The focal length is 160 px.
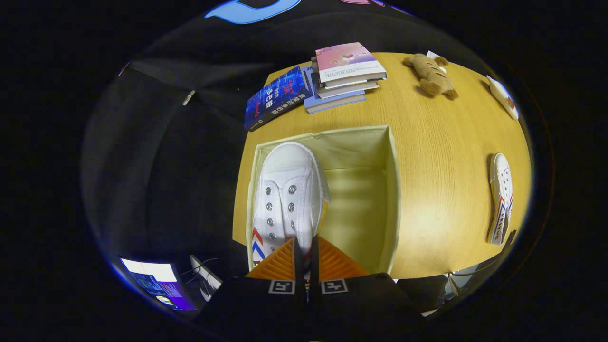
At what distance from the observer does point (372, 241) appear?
0.271 meters

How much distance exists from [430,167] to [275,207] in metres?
0.314

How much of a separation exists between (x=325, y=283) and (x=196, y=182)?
88.1 centimetres

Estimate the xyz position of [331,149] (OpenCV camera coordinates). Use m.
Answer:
(0.034, -0.047, 0.227)

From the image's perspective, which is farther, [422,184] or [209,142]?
[209,142]

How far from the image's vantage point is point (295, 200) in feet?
0.467

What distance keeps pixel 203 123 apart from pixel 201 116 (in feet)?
0.176

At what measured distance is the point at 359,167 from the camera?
308mm

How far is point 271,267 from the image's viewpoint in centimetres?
8.7

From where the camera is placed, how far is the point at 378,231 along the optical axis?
0.270m

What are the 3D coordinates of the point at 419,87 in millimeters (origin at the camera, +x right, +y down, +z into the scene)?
(313, -292, 279)

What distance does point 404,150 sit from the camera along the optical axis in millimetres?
290

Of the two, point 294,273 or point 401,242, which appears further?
point 401,242

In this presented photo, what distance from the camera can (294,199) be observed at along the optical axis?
0.143 m

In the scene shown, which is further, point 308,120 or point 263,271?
point 308,120

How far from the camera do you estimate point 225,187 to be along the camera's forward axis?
2.686 ft

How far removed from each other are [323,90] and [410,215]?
0.387m

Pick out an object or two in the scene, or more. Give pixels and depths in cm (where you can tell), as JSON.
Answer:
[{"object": "white shoe", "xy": [289, 194], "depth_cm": 14.7}, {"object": "plush toy", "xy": [432, 76]}, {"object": "open storage box", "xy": [392, 190]}, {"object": "wooden tabletop", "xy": [427, 190], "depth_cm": 25.2}]
